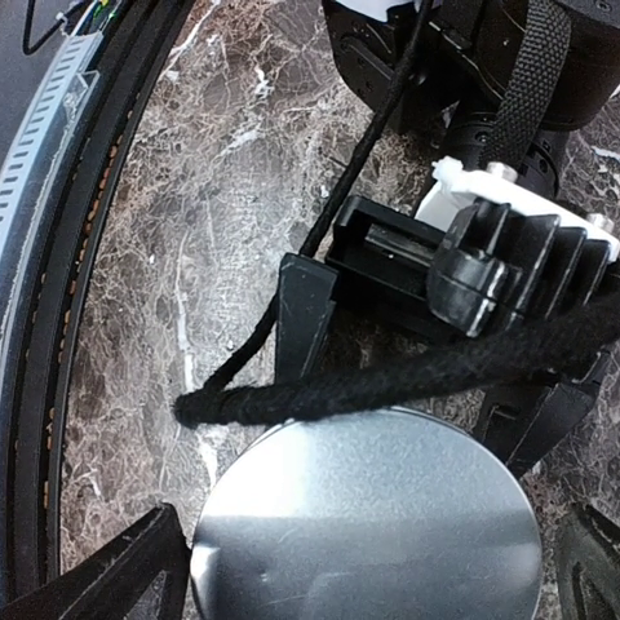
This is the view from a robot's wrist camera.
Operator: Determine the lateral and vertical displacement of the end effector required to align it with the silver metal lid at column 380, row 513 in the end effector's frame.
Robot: right by 2 mm and up by 6 mm
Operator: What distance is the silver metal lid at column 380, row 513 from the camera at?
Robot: 93 mm
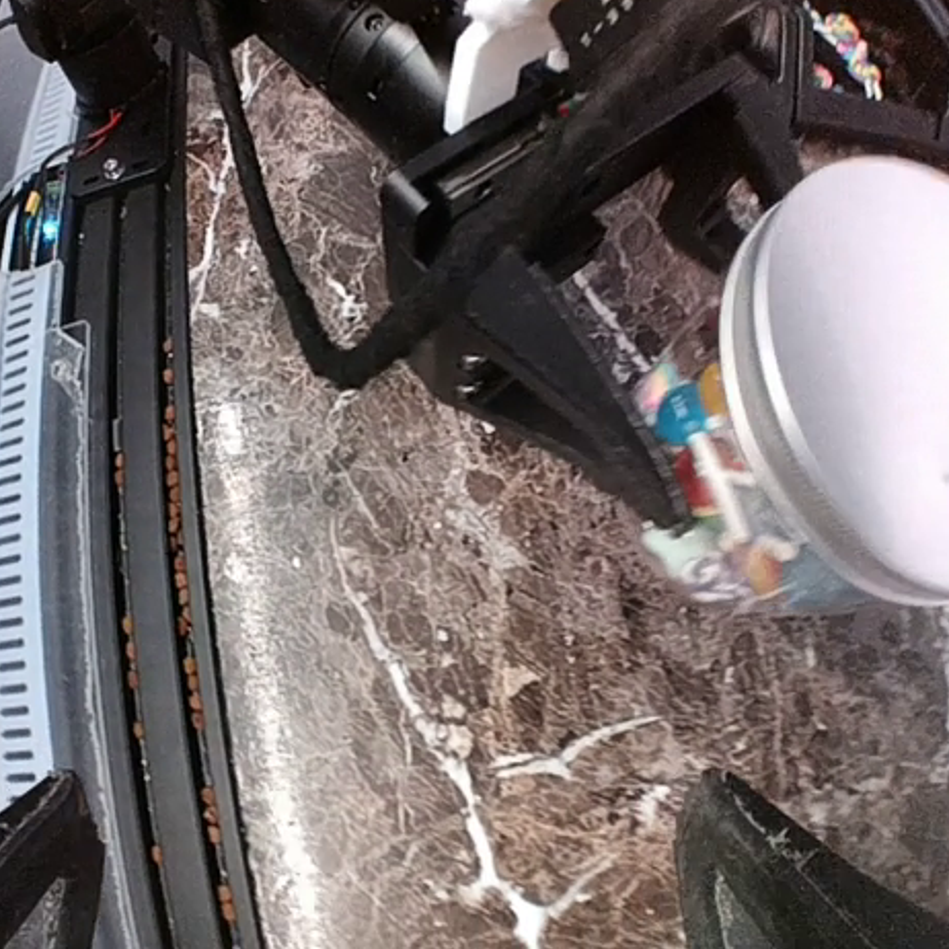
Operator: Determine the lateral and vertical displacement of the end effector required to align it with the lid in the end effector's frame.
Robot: right by 90 mm and up by 66 mm
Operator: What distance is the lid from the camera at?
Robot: 102 mm
